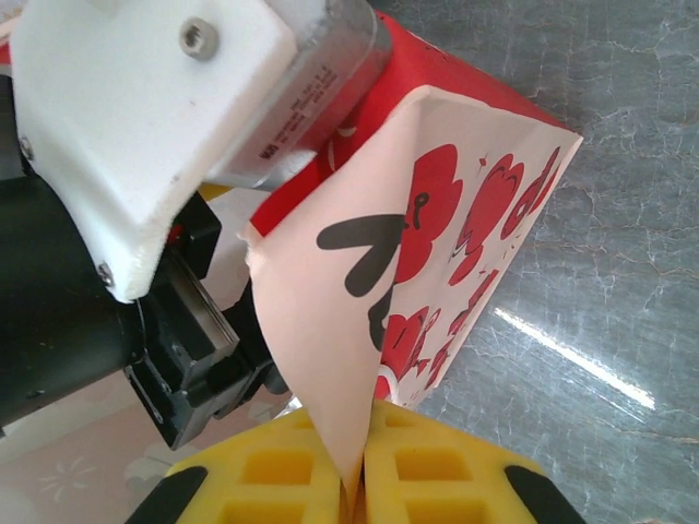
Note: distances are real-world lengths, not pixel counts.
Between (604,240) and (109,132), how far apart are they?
26.3 cm

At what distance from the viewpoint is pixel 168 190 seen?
0.234ft

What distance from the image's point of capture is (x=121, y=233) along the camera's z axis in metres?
0.080

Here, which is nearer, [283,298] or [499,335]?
[283,298]

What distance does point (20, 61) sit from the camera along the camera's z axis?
83 mm

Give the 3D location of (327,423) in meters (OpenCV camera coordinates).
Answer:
(-0.004, 0.026, 0.068)

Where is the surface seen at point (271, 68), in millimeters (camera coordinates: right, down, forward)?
(-12, -29, 64)

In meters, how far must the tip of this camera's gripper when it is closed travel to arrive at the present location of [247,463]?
0.031

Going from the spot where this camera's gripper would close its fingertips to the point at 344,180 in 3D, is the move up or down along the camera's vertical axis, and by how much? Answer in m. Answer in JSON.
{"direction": "up", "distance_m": 0.047}

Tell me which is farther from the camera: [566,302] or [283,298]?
[566,302]

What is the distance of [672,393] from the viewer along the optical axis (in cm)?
25.1

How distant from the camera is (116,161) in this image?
74 mm

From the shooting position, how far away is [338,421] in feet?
0.228

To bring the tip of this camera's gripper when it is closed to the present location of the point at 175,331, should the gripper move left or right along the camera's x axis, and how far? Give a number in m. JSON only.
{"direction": "left", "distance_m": 0.040}

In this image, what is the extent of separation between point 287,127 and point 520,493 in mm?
69

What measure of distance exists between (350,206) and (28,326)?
0.238 ft

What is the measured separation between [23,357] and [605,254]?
0.909ft

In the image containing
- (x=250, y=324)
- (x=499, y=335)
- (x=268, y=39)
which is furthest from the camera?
(x=499, y=335)

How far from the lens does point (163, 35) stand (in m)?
0.065

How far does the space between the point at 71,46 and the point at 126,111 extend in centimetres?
1.7

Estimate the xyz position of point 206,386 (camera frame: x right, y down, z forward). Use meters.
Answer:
(-0.036, 0.032, 0.105)

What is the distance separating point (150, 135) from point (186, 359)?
50 mm

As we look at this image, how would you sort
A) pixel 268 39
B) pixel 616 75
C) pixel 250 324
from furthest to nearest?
1. pixel 616 75
2. pixel 250 324
3. pixel 268 39

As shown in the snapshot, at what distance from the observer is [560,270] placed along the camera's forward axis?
0.888 feet

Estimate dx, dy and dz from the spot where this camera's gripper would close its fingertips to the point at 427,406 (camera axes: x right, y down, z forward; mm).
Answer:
(60, 87, 259)

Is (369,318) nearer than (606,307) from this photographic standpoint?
Yes

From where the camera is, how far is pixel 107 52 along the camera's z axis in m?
0.070
